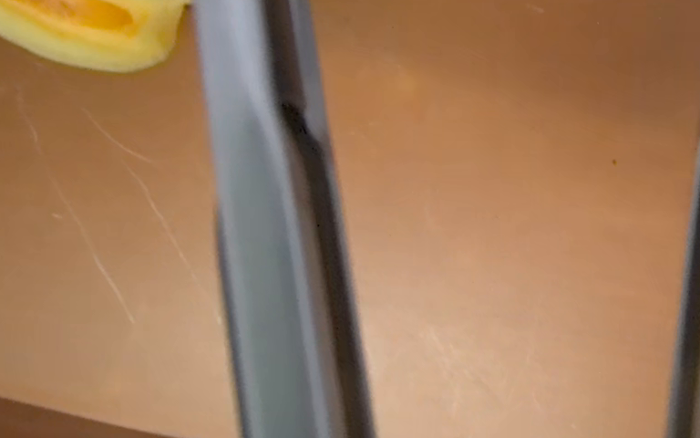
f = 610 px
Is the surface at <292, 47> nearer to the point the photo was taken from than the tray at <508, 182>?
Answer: yes
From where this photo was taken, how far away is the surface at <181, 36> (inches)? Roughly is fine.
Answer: About 7 inches.
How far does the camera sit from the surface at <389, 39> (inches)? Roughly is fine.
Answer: Roughly 6 inches.
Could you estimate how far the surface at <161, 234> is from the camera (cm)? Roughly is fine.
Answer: 19 centimetres, roughly.
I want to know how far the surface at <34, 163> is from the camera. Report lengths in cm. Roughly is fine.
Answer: It's about 20 centimetres away.
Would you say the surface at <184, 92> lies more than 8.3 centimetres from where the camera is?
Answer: yes
